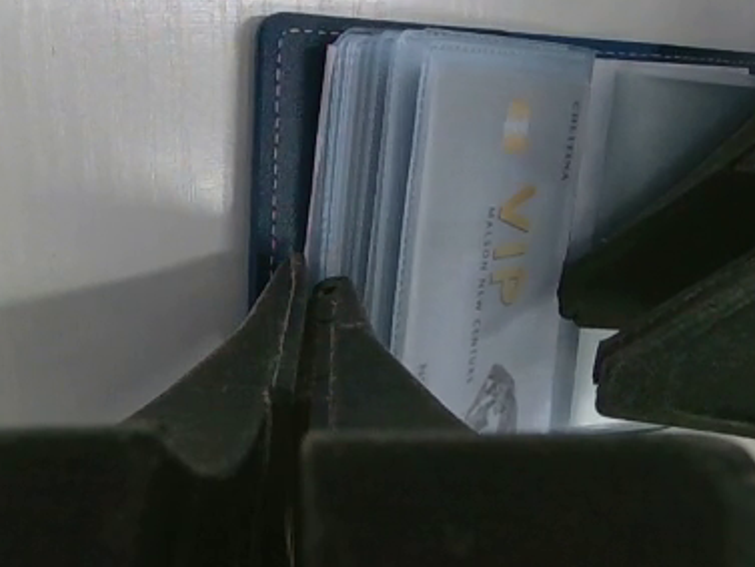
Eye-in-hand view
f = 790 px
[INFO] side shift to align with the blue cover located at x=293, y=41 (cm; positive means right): -0.6
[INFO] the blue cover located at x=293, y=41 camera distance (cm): 14.7
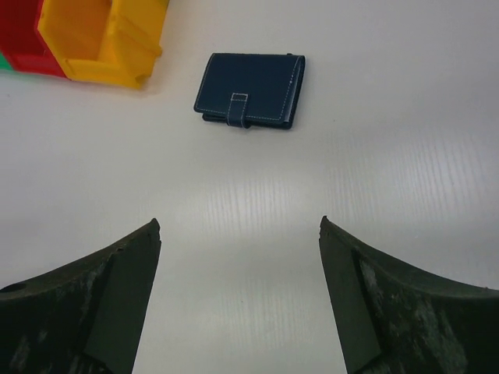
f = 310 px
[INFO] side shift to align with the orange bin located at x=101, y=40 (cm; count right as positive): -20.1
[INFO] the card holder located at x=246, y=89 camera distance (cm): 31.4
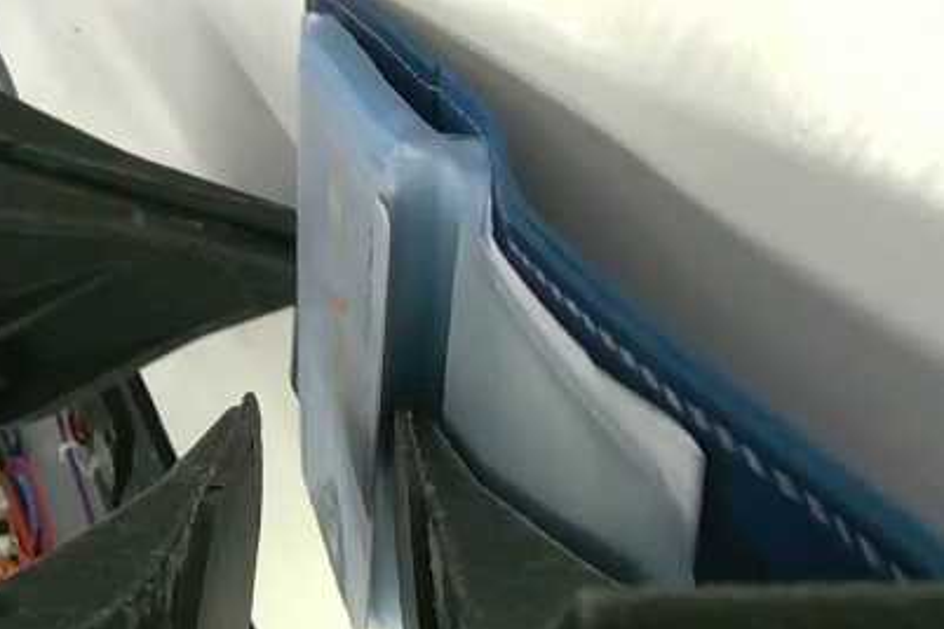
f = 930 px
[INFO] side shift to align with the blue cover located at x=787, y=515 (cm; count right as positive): 4.6
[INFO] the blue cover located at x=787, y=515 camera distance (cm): 8.7
